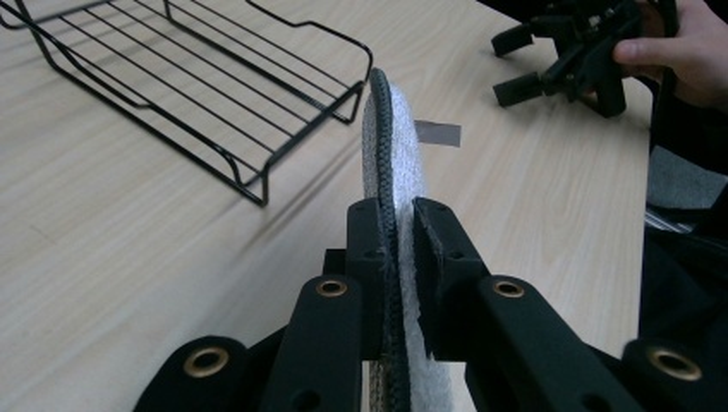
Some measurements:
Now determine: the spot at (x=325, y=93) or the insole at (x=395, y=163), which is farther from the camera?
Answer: The spot at (x=325, y=93)
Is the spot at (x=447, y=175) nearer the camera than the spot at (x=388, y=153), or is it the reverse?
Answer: The spot at (x=388, y=153)
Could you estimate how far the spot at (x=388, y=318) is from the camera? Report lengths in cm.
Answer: Around 8.5 centimetres
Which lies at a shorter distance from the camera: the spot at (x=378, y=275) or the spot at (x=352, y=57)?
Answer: The spot at (x=378, y=275)
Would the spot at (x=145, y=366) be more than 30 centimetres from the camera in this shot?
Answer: No
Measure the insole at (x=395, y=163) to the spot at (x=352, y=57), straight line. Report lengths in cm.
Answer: Around 27.3 centimetres
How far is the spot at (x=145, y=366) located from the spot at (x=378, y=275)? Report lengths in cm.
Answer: Around 15.6 centimetres
